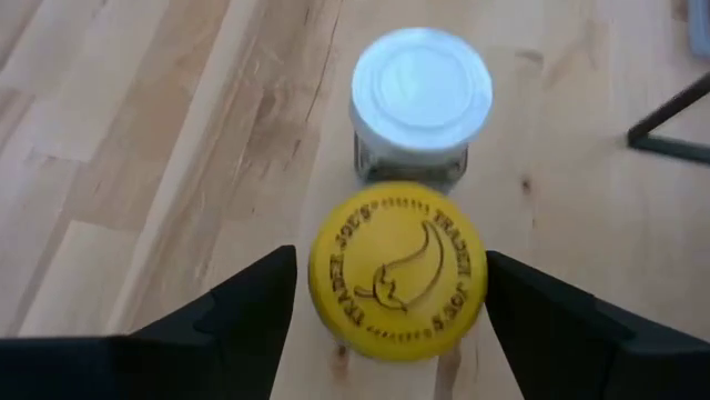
**Along the approach axis, how far is the white-lidded jar seen at 422,91 ahead of the jaws? Give it in centimetres.**
2.1

**wrist cam says up or down from the tool axis for the white-lidded jar seen at 422,91?**
up

**How far laterally do the gripper fingers have to travel to be aligned with the white-lidded jar seen at 422,91? Give it in centimetres.**
1.0 right

**What is the fingertip distance to the yellow-lidded jar seen at 396,272? Give it in centimetres.**
1.6

